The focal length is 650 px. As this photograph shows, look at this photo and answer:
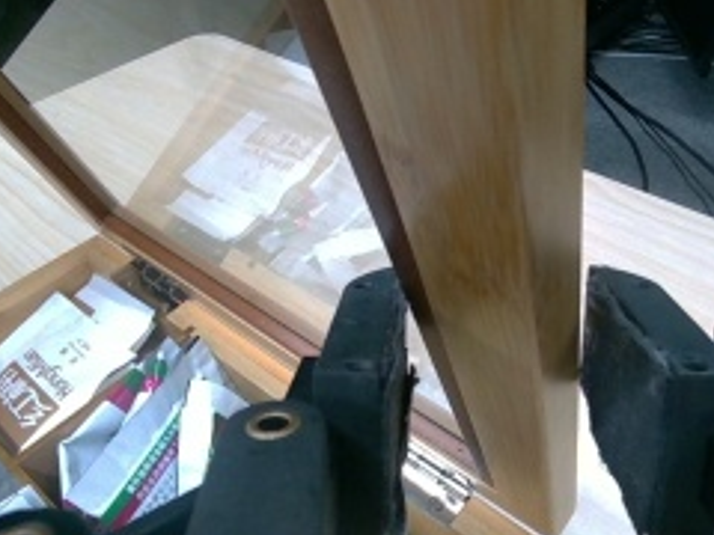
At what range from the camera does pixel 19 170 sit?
1.583 feet

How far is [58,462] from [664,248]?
322 mm

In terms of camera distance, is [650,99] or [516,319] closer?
[516,319]

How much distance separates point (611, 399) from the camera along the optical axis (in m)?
0.085

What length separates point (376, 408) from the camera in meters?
0.072

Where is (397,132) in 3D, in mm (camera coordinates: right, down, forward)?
(5, -15, 73)

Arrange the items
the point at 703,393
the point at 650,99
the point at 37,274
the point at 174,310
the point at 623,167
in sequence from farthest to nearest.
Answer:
the point at 650,99 → the point at 623,167 → the point at 37,274 → the point at 174,310 → the point at 703,393

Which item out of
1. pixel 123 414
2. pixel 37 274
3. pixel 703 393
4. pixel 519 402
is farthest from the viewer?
pixel 37 274

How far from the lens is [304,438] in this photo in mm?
67

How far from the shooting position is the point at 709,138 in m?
1.505

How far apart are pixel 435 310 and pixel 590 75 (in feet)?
6.177

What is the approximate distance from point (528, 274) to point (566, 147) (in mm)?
16

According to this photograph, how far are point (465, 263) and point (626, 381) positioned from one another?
0.086 ft

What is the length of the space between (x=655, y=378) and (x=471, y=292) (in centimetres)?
2.6

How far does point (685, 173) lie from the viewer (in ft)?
4.656

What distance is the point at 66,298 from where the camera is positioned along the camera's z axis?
0.282 metres

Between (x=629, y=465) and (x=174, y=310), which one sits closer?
(x=629, y=465)

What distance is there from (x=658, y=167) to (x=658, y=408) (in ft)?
5.077

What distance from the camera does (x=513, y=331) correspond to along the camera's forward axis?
0.285 feet

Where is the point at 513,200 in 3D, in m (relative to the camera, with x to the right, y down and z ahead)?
(0.017, -0.007, 0.070)

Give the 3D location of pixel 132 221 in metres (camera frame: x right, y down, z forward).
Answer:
(-0.091, -0.019, 0.280)

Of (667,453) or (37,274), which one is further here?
(37,274)

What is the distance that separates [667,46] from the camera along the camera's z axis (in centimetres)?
183.6
